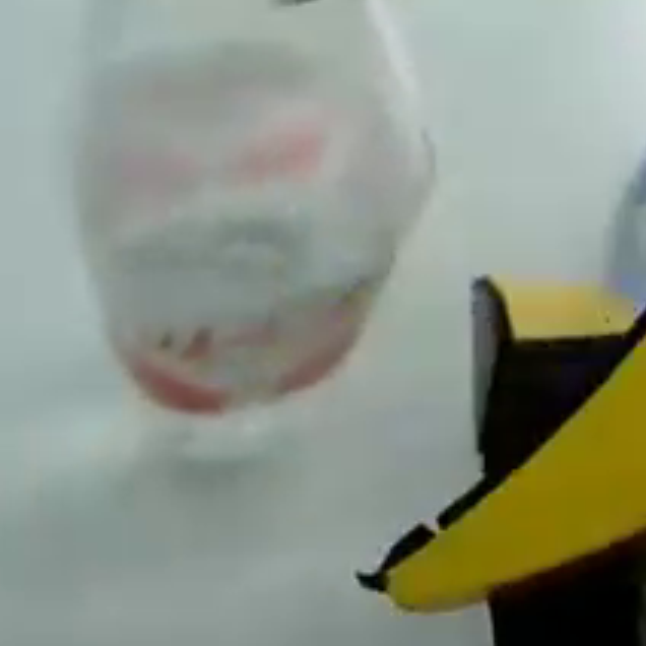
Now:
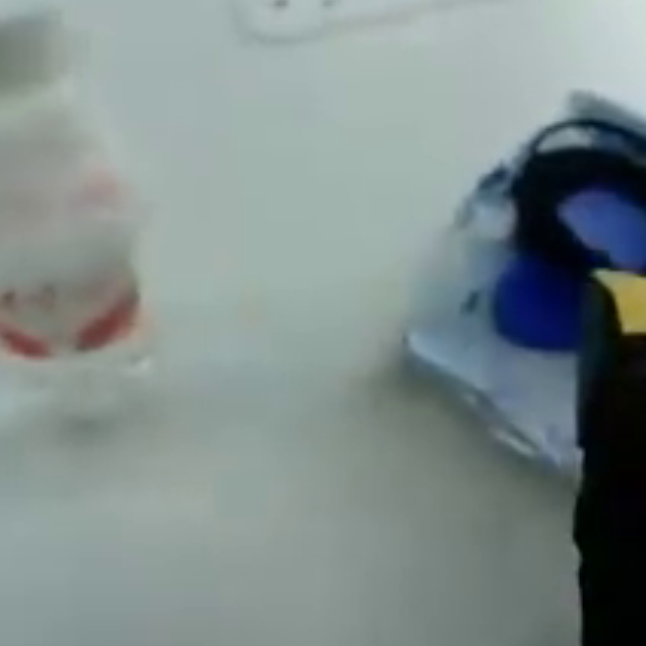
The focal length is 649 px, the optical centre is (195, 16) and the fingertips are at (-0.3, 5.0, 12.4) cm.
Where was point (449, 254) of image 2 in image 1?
[634, 234]
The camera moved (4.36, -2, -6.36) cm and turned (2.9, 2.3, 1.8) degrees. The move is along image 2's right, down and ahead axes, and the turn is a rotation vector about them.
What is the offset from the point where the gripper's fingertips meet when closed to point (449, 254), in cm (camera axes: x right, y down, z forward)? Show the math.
Match in image 1: (634, 234)
Lens distortion: too large to triangulate
Depth: about 26.5 cm
Right of the camera: about 11.6 cm
Down from the camera: about 10.8 cm
From the fingertips = (right, down, depth) - fingertips = (11.6, 10.8, 26.5) - (-0.3, 5.0, 12.4) = (11.9, 5.8, 14.1) cm
Between the fingers? no
